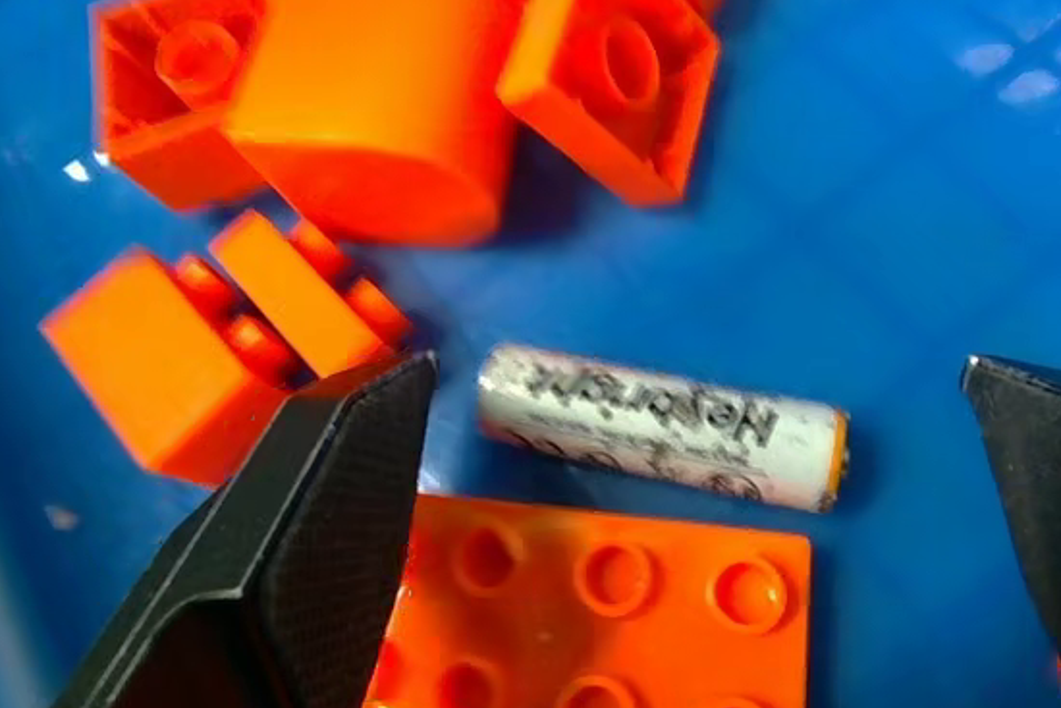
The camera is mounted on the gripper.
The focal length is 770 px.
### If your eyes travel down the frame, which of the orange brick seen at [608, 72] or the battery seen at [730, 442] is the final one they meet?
The battery.

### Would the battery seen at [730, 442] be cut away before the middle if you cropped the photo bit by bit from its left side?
No.

